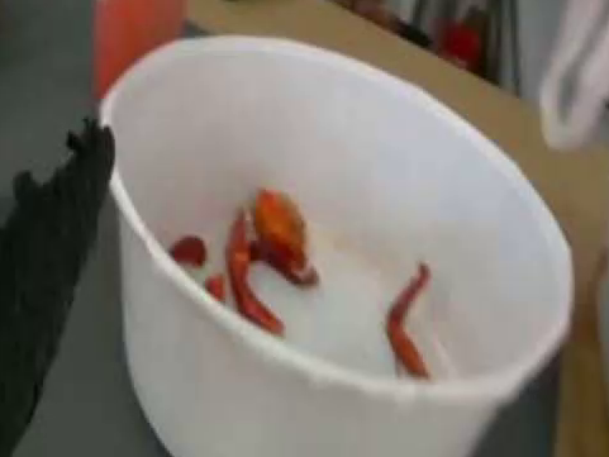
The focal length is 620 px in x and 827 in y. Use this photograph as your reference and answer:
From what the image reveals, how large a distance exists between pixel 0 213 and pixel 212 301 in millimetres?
125

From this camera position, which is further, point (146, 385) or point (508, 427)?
point (508, 427)

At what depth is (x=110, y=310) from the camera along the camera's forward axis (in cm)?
34.4

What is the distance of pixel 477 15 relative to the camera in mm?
2687

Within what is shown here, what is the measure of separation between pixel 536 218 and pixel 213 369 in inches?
7.17

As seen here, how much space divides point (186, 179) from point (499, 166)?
0.596 feet

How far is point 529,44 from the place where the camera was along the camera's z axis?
9.058ft

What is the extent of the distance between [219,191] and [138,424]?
12.5 cm

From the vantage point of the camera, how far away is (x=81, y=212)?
11.2 cm

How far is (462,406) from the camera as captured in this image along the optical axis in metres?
0.223

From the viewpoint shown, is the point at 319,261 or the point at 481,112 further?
the point at 481,112

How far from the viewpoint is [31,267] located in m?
0.095

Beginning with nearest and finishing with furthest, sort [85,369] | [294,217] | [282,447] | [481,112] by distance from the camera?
[282,447] → [85,369] → [294,217] → [481,112]

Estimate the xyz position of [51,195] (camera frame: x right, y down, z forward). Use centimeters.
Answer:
(-4.1, -0.4, 10.1)

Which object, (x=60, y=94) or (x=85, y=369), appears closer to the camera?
(x=85, y=369)

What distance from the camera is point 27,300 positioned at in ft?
0.308

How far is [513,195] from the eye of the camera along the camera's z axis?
33.4cm

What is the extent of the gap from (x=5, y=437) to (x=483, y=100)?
2.175 ft

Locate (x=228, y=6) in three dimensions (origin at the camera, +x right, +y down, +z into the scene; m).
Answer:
(-0.086, -0.188, 0.682)

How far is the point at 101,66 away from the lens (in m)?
0.446

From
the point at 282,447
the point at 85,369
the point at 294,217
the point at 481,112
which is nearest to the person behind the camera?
the point at 282,447

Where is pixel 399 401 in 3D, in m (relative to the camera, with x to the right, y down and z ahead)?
(0.032, 0.044, 0.213)

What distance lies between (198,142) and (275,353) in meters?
0.181
